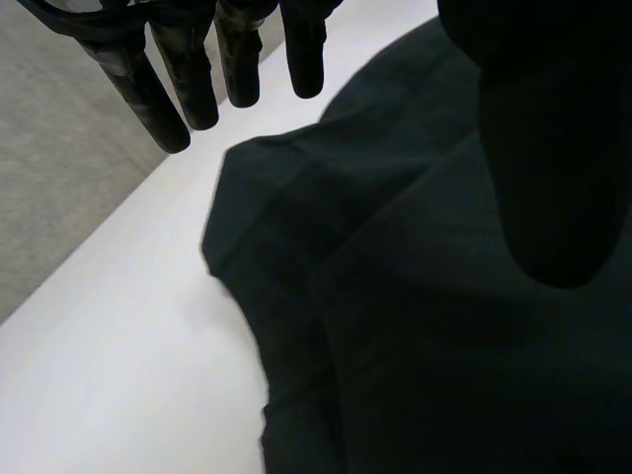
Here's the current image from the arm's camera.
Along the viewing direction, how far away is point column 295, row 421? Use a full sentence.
The distance from the camera to point column 295, row 421 is 0.180 m.
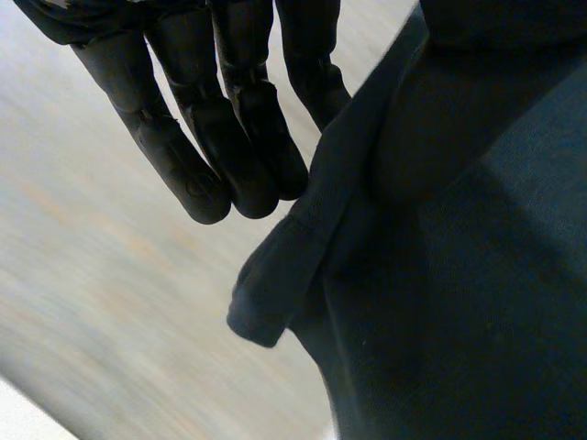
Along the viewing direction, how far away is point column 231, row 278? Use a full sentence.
The distance from the camera to point column 231, row 278 is 0.396 m.
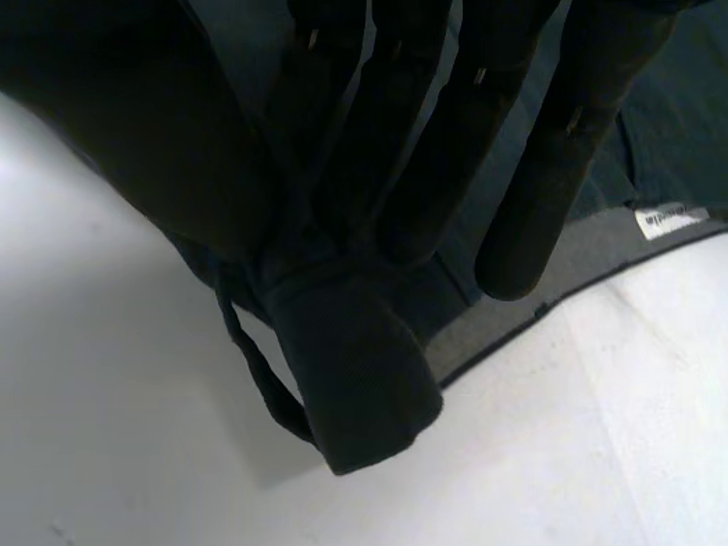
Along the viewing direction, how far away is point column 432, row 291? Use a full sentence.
The distance from the camera to point column 432, row 291 is 0.213 m.
